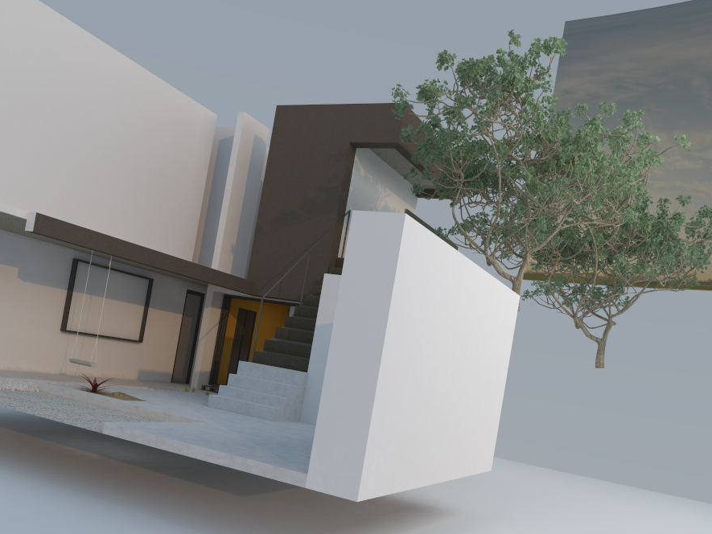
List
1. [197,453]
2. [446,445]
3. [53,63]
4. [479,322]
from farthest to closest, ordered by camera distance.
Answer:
1. [53,63]
2. [479,322]
3. [446,445]
4. [197,453]

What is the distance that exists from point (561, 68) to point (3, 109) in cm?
1910

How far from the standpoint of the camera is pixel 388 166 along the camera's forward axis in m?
15.1

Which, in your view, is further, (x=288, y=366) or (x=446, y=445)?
(x=288, y=366)

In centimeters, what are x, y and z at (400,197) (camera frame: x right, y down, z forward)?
(96, -150, 1581)

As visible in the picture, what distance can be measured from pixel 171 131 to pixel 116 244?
14.5 feet

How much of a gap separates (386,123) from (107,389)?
6761mm

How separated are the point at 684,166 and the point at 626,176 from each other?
12.4m

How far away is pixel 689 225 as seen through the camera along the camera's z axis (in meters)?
15.9

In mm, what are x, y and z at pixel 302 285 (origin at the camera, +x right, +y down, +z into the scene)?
(-995, 342, 13318)

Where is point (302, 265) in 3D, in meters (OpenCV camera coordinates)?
(-1.01, -0.02, 13.41)

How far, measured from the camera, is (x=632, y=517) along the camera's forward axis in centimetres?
1151

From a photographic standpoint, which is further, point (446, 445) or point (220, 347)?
point (220, 347)

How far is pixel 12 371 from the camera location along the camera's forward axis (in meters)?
11.1

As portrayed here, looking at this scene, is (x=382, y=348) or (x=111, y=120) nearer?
(x=382, y=348)

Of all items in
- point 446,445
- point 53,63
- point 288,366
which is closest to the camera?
point 446,445

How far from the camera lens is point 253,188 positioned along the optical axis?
1553cm

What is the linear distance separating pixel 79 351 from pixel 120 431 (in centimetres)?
644

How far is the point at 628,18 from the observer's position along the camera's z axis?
24070 mm

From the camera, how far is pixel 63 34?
39.1 feet

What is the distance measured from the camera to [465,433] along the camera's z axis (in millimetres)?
8002

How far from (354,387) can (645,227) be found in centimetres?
1150

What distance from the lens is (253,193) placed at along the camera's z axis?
15552 millimetres
